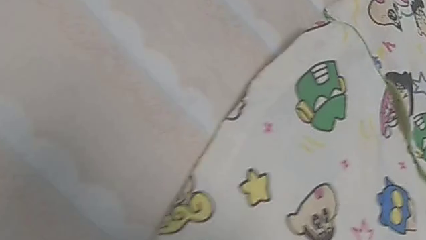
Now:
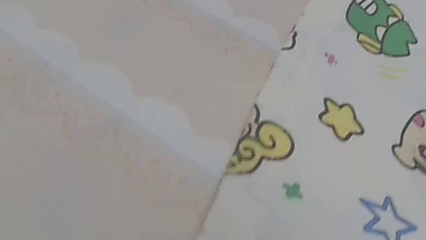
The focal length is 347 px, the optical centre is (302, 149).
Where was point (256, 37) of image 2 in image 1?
[208, 99]
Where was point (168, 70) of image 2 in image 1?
[127, 130]
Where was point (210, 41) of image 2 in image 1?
[168, 100]
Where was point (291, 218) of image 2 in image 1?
out of view
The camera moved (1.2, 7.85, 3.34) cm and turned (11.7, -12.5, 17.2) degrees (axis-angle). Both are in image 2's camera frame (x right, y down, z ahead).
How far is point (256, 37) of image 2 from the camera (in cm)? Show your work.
Match in image 1: (208, 99)
Lens distortion: small
With the camera's turn undone = (208, 99) rotated by (-11.7, 12.5, -17.2) degrees = (285, 188)
Shift in y = 188 - 37 = 151 px
Pixels from centre = 188 - 149 = 39 px
Depth = (focal length × move down - pixels from centre × move ahead) / shift = (347 × 7.85 - 39 × 3.34) / 151 = (2723.95 - 130.26) / 151 = 2593.69 / 151 = 17.2 cm
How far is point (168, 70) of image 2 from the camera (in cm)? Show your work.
Match in image 1: (127, 130)
Lens distortion: too large to triangulate
Depth by eye ≈ 13.9 cm
